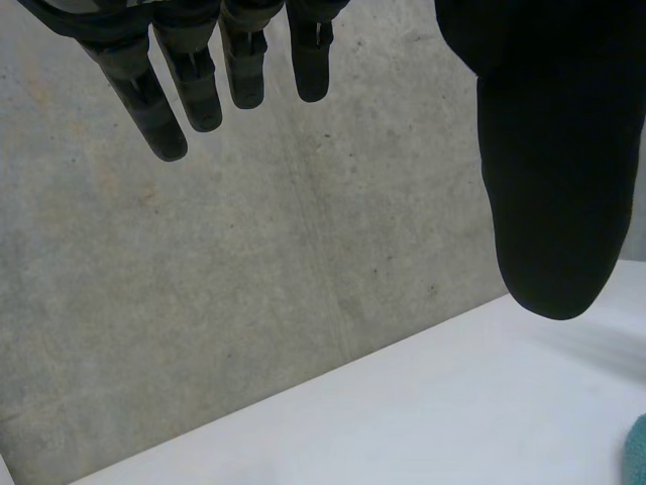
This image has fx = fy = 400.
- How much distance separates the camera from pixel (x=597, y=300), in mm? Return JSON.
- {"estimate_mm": 728}
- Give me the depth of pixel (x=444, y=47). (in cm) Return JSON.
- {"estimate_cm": 79.1}
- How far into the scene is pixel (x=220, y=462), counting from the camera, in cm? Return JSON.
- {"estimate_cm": 58.0}
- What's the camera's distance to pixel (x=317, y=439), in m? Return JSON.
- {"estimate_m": 0.569}
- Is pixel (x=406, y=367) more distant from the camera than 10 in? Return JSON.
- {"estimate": true}
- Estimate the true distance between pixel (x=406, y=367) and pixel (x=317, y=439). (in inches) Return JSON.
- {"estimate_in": 8.2}
